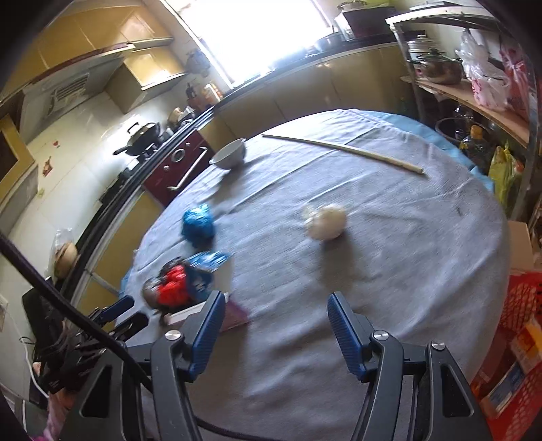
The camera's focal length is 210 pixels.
[request] Estimate the true distance between the spot at (292, 318) and the spot at (192, 228).
[reply] About 243 mm
[request] Which of these is closer to the viewer: the spot at (192, 228) or the spot at (419, 329)?
[reply] The spot at (419, 329)
[request] What distance is there between the spot at (298, 252) and the spot at (419, 329)?
[reply] About 173 mm
[request] For this image, determine the depth of the spot at (292, 318).
[reply] About 213 mm
[request] From this vantage point, how far off is the spot at (342, 70)?
[reply] About 974 mm
[request] What's the depth of the spot at (364, 134) in this frame?
[reply] About 363 mm
